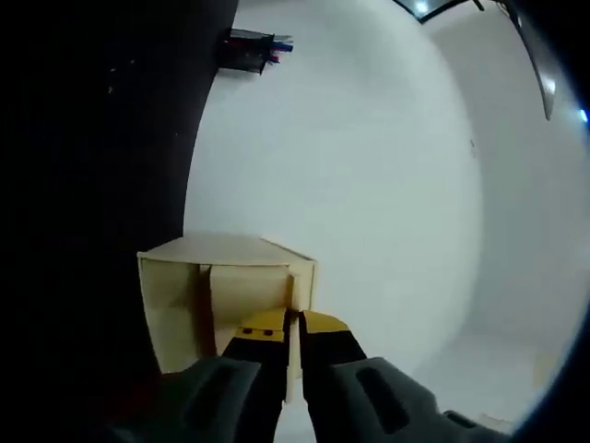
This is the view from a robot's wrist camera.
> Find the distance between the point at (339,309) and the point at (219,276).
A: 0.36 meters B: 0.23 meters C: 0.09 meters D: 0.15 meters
A
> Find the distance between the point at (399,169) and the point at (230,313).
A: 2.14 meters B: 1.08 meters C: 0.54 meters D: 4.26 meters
C
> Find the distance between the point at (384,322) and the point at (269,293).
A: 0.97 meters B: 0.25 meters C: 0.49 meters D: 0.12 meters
C
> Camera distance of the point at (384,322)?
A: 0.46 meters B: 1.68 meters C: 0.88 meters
A
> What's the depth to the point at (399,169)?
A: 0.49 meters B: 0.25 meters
A
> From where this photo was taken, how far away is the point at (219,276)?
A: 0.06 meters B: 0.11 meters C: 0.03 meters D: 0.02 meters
B
